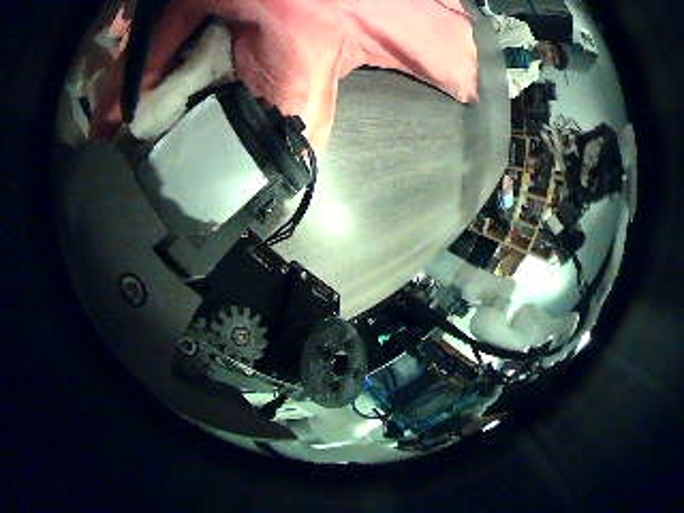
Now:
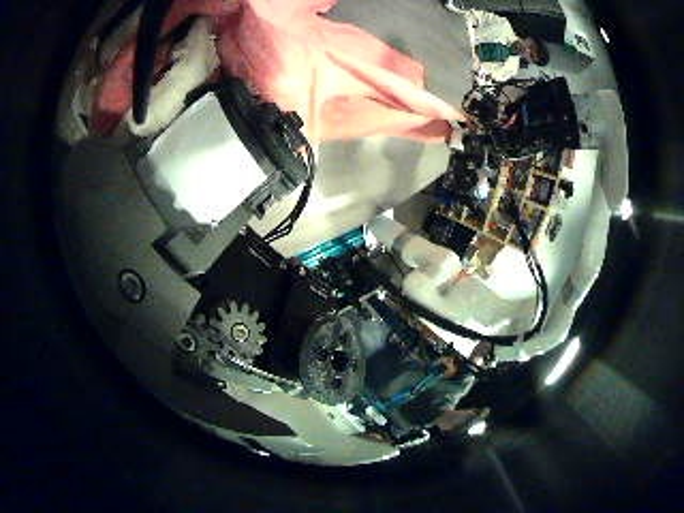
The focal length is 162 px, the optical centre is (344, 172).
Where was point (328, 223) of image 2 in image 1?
[395, 277]
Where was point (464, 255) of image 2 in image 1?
[487, 268]
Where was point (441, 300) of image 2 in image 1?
[503, 332]
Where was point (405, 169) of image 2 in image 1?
[470, 196]
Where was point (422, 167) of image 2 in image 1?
[481, 191]
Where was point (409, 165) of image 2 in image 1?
[473, 191]
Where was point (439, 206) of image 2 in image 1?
hidden
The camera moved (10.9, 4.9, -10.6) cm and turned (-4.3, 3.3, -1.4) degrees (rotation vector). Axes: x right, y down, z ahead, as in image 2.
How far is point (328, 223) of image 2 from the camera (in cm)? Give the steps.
Match in image 1: (395, 277)
Lens distortion: too large to triangulate
Estimated depth ≈ 36.8 cm
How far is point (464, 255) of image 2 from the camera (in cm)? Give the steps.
Match in image 1: (487, 268)
Lens distortion: too large to triangulate
Estimated depth ≈ 189.4 cm
